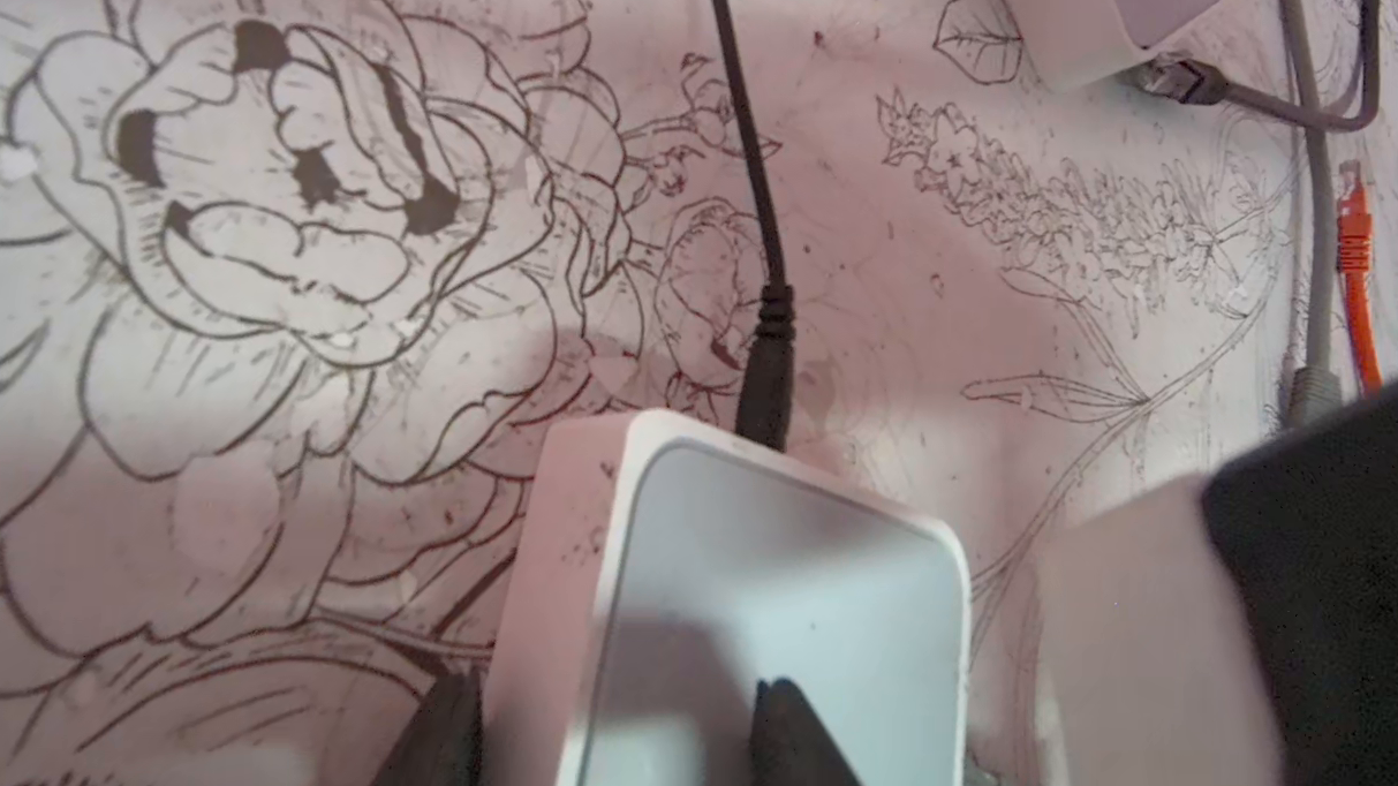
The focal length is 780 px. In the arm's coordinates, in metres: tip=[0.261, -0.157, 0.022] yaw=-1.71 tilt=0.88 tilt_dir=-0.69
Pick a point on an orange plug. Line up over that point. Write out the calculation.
Orange plug: at (1353, 219)
Spot straight below the gripper: (607, 732)
Error right in the picture ≈ 0.381 m
Error up in the picture ≈ 0.133 m
Picture right, in the arm's axes = (cos(yaw), sin(yaw)) = (cos(-1.71), sin(-1.71)) = (-0.139, -0.990)
Picture up, in the arm's axes = (-sin(yaw), cos(yaw)) = (0.990, -0.139)
Move = error right * picture right + error up * picture up = 0.381 * (-0.139, -0.990) + 0.133 * (0.990, -0.139) = (0.079, -0.396) m
New position = tip + move = (0.261, -0.157) + (0.079, -0.396) = (0.340, -0.553) m
Length of the move = sqrt(0.079^2 + (-0.396)^2) = 0.404 m
Lined up before the move (within 0.02 m)? 0.404 >= 0.02, so no
